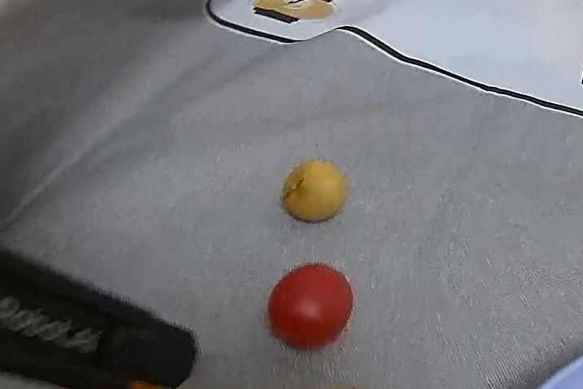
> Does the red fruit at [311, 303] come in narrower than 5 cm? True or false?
True
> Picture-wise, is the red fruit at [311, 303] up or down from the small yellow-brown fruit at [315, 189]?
down
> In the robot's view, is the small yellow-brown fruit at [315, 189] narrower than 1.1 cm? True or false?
False
